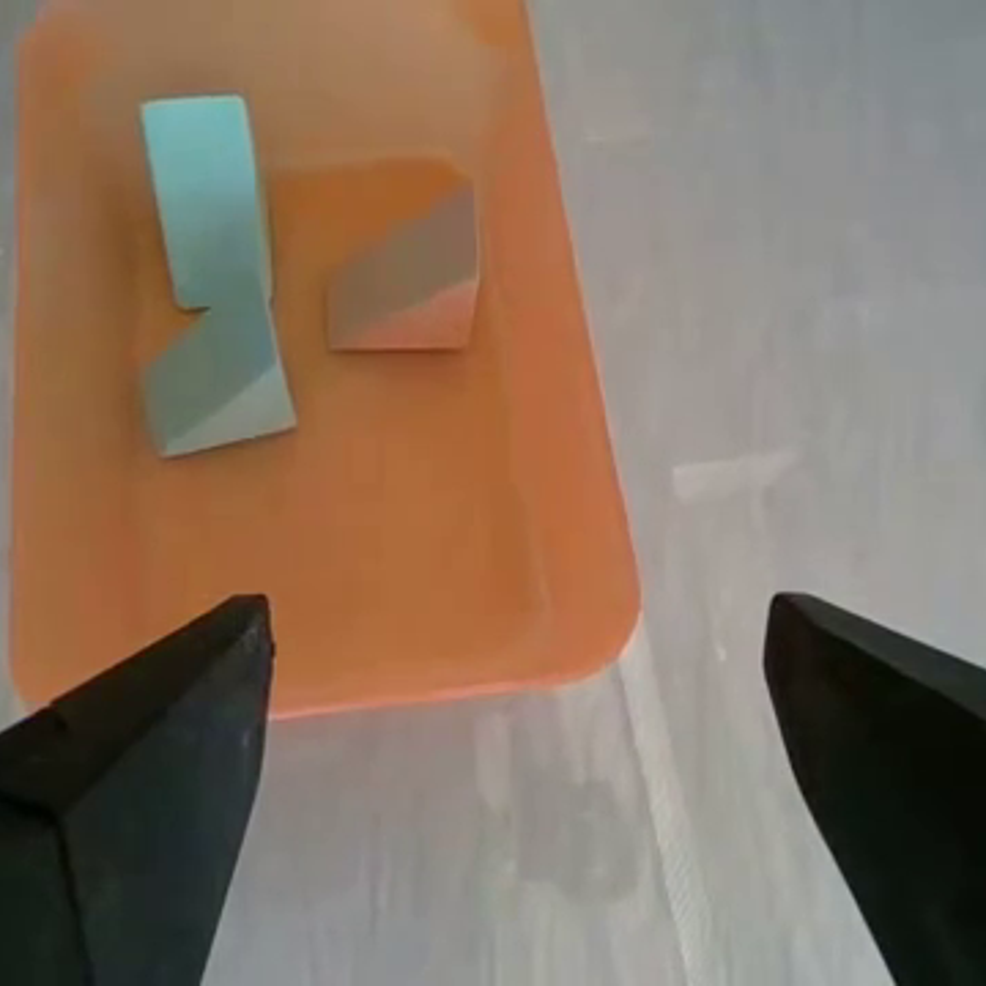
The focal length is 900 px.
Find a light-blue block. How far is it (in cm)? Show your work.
Location: (206, 187)
Edge pixels: (160, 210), (262, 191)
Size in pixels = sqrt((262 - 160)^2 + (210 - 191)^2) = 104 px
True size ≈ 2.9 cm
Depth = focal length * true size / size in pixels = 900 * 2.9 / 104 = 25.1 cm
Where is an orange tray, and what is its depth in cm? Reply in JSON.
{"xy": [420, 519], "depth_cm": 25.3}
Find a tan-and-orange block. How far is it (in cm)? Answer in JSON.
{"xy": [403, 297], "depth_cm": 24.6}
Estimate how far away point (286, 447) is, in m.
0.26
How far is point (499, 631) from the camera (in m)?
0.24
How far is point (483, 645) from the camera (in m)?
0.24
